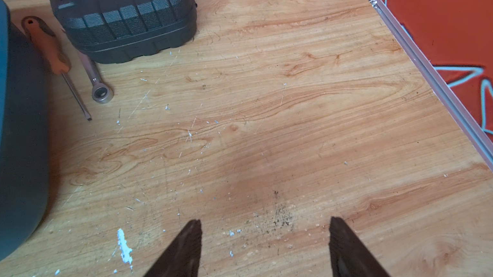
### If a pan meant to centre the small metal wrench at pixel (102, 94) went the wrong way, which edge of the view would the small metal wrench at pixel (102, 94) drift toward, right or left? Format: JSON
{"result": "left"}

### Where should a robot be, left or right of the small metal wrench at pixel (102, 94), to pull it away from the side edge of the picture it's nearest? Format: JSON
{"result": "right"}

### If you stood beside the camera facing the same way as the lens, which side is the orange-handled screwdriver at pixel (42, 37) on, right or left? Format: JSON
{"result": "left"}

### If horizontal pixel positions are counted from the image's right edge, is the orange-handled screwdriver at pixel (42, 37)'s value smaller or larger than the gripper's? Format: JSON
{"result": "larger"}

